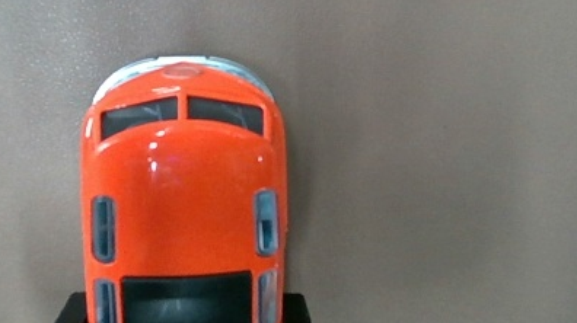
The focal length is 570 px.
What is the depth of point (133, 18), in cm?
16.2
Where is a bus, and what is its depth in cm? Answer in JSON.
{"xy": [182, 131], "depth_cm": 11.4}
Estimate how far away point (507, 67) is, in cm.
16.7
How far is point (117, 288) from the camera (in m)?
0.115
